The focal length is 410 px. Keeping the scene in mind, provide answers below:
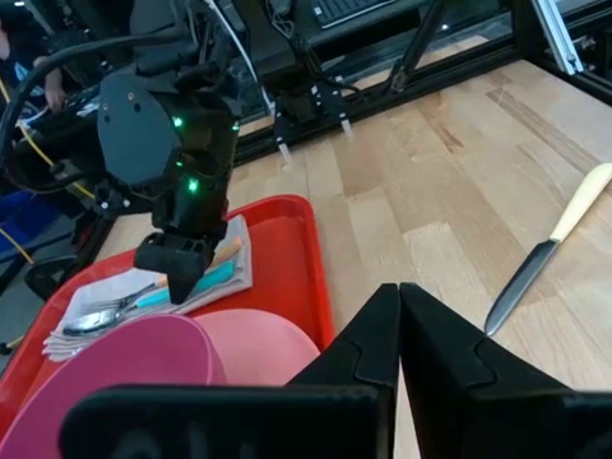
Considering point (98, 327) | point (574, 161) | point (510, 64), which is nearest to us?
point (574, 161)

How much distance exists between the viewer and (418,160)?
1.672ft

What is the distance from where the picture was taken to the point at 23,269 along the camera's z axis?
275.7cm

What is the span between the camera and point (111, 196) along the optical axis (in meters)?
0.39

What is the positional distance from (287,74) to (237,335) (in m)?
0.41

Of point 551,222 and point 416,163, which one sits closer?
point 551,222

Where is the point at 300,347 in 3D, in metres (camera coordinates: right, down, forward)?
(-0.004, 0.093, 0.326)

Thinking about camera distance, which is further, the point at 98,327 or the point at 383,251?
the point at 98,327

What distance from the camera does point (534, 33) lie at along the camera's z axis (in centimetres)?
58.7

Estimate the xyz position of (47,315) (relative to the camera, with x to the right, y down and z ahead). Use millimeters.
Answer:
(-308, 104, 525)

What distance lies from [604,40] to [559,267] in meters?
0.49

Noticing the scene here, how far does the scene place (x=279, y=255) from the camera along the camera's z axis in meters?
0.47

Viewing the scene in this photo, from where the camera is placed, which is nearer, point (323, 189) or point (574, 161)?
point (574, 161)

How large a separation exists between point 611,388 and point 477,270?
13.2 centimetres

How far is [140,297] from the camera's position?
48.7cm

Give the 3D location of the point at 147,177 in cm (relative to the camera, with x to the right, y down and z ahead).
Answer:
(-11.7, -3.8, 32.1)

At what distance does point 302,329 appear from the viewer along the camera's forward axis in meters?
0.37

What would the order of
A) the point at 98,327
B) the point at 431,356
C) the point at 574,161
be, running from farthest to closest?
the point at 98,327 → the point at 574,161 → the point at 431,356

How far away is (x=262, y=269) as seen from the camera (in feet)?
1.50

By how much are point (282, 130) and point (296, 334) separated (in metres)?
0.43

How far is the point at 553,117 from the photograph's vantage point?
0.47 meters

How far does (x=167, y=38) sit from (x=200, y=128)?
0.251ft

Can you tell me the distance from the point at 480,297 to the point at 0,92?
242.2 cm
